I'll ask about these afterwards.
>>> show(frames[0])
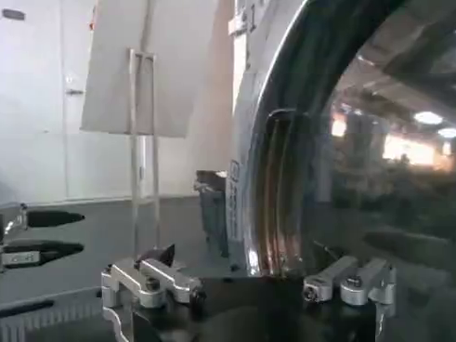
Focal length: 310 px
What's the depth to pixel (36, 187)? About 2.96 m.
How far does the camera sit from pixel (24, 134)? About 2.88 m.
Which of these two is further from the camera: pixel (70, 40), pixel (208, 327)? Pixel (70, 40).
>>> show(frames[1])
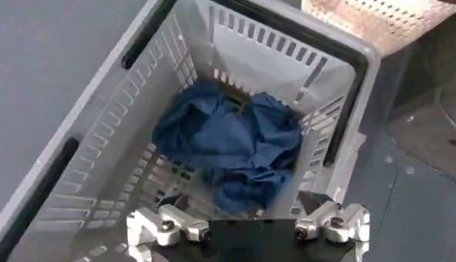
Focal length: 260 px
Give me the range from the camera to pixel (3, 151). About 0.51 m.
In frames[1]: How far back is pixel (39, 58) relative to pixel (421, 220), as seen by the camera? About 0.08 m.
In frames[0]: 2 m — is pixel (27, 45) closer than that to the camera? No.
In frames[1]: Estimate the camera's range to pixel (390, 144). About 0.53 m.
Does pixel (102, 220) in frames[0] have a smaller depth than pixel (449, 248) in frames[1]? No.
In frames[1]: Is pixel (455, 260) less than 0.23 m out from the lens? No.
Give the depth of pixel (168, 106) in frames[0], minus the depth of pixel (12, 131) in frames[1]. 1.08 m.
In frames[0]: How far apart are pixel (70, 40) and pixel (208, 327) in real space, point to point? About 3.51 m.
